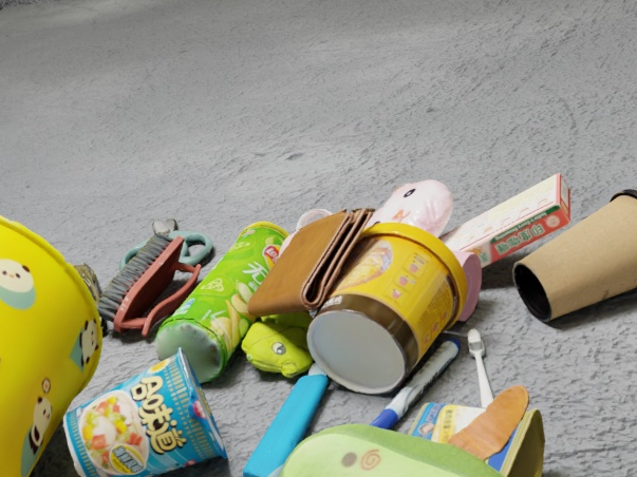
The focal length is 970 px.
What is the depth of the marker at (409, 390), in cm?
82.0
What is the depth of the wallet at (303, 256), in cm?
87.6
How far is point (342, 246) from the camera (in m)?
0.916
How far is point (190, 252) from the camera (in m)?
1.190
